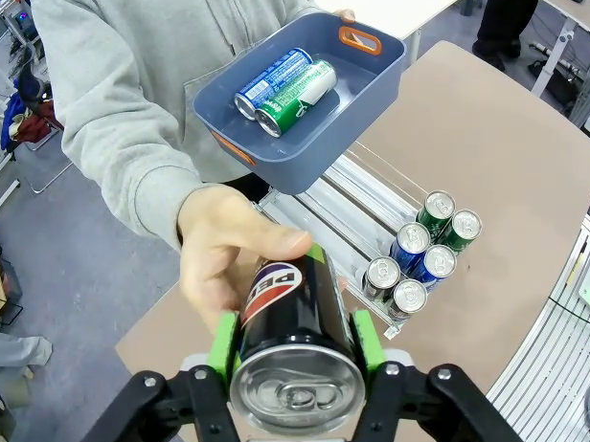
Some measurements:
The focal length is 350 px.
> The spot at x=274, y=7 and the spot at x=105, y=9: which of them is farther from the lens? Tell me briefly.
The spot at x=274, y=7.
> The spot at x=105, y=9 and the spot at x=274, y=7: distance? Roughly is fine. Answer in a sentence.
The distance is about 306 mm.
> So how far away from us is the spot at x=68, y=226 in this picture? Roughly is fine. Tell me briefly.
1826 mm or so.
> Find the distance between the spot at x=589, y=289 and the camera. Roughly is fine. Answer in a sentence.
It's 653 mm away.
